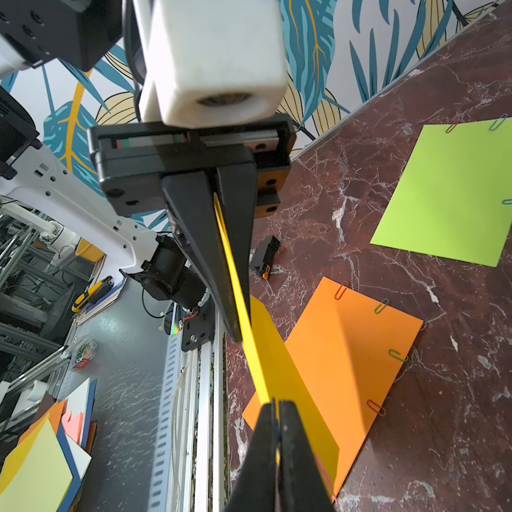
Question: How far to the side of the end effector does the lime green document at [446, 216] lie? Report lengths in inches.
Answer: 8.4 inches to the right

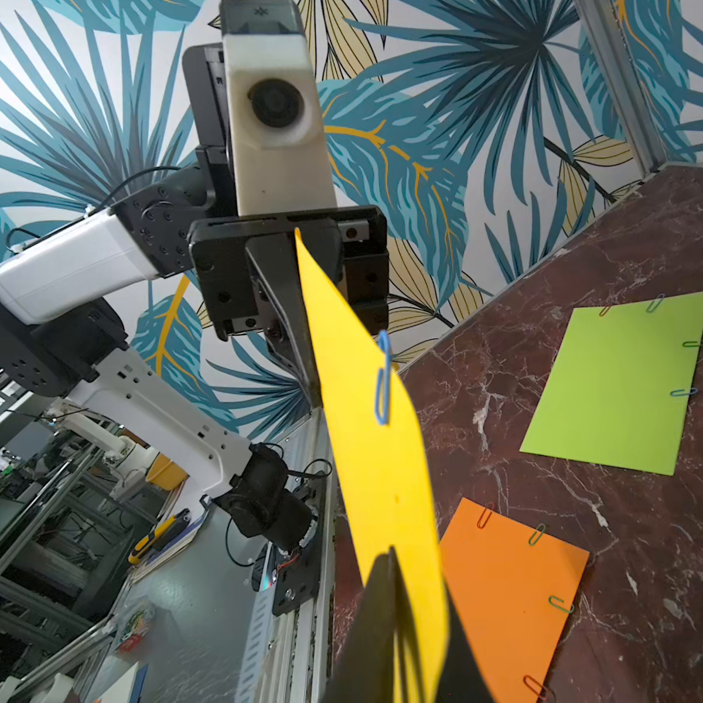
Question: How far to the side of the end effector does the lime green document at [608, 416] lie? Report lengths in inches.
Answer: 8.1 inches to the right

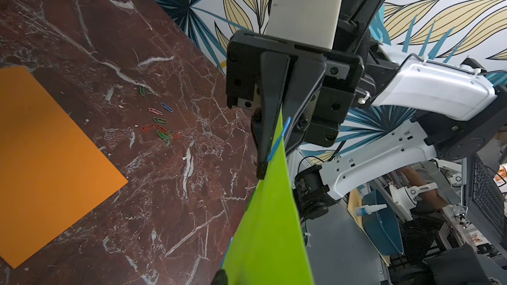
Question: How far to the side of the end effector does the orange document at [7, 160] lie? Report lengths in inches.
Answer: 11.1 inches to the left

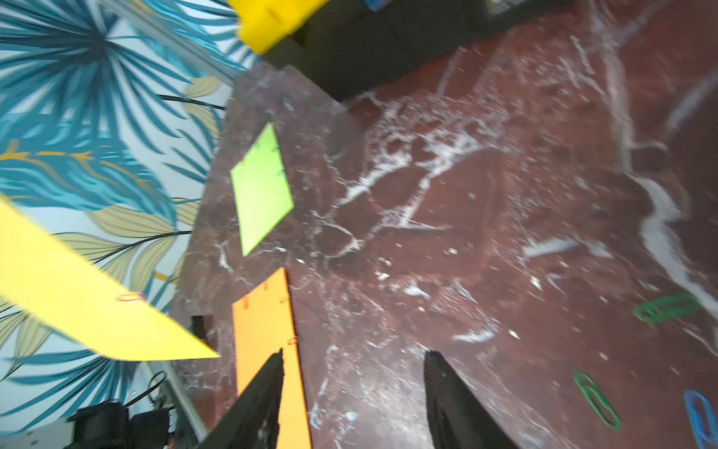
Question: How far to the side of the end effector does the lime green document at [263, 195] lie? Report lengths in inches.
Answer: 6.8 inches to the left

